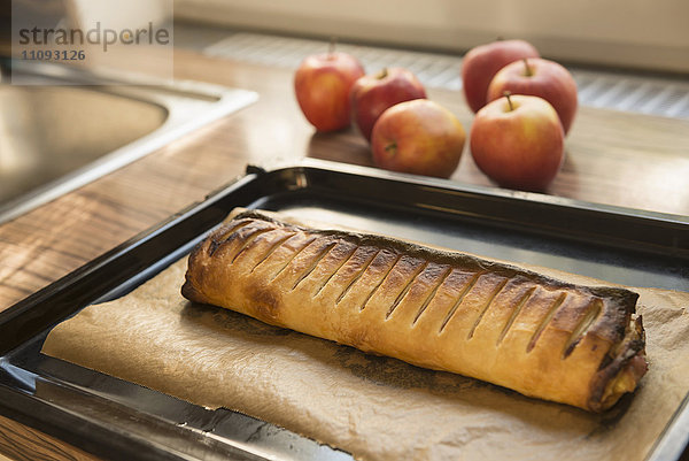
camera depth of the baked pastry roll at (426, 308) ... 67 cm.
the apple at (518, 141) depth from viewpoint ... 84 cm.
pixel (214, 205) z distance from camera ... 82 cm.
